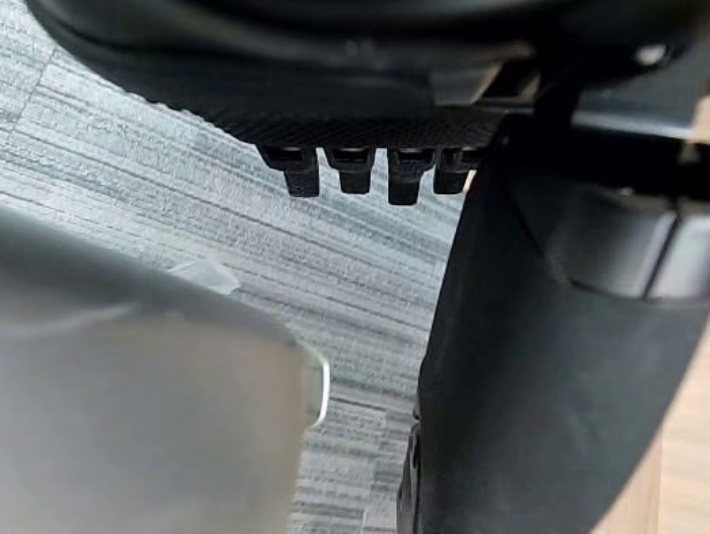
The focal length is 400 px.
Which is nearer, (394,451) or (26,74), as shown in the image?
(26,74)

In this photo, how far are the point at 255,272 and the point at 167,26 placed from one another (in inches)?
18.67

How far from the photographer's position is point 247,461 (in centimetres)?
9.4

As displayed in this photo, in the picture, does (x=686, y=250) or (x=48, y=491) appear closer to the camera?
(x=686, y=250)

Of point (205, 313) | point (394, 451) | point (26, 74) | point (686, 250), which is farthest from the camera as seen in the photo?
point (394, 451)

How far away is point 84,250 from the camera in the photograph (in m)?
0.08

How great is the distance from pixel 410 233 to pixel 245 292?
0.25 meters

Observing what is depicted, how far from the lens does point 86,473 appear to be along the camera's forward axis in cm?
7.2

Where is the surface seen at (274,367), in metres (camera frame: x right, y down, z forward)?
(-0.020, 0.025, 0.103)

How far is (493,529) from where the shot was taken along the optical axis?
5.9 cm

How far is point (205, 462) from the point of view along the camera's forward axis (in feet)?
0.28

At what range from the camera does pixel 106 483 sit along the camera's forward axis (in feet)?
0.24

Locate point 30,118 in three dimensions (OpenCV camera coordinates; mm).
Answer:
(-332, -152, 439)

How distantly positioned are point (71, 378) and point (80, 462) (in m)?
0.01

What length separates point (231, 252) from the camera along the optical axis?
1.635ft

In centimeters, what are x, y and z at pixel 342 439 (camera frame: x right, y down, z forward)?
(-1.4, 21.9, 51.8)

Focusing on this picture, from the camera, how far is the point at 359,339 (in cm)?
54.8

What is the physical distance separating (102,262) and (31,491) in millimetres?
39

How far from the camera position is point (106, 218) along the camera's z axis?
0.45 m

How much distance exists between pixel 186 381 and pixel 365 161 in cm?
8.4

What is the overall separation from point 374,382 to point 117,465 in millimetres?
492

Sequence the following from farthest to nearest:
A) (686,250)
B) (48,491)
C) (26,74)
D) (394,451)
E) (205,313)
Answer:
1. (394,451)
2. (26,74)
3. (205,313)
4. (48,491)
5. (686,250)

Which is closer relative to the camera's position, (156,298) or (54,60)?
(156,298)
